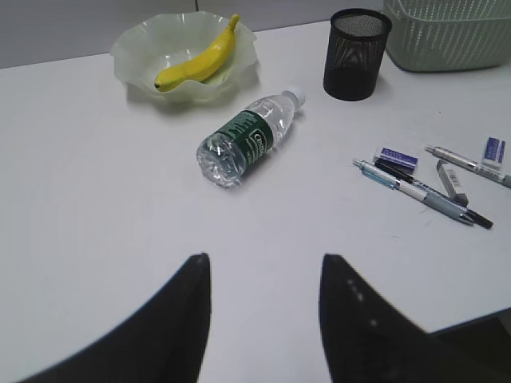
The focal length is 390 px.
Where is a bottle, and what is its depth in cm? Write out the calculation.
Location: (242, 141)
Edge pixels: (235, 116), (269, 149)
Size in the image = sqrt((269 - 235)^2 + (149 - 116)^2) = 47 px
Actual size ≈ 5.6 cm
Depth = focal length * actual size / size in the image = 390 * 5.6 / 47 = 46.5 cm
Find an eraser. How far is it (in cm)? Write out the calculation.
Location: (493, 149)
Edge pixels: (485, 150), (503, 155)
Size in the image = sqrt((503 - 485)^2 + (155 - 150)^2) = 19 px
Actual size ≈ 2.2 cm
Depth = focal length * actual size / size in the image = 390 * 2.2 / 19 = 45.2 cm
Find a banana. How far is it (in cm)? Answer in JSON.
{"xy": [201, 67], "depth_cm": 57.4}
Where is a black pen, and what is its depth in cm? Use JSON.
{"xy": [480, 219], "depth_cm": 42.6}
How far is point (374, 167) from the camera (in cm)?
47.6
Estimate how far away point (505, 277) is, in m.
0.388
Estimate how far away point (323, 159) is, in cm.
49.7
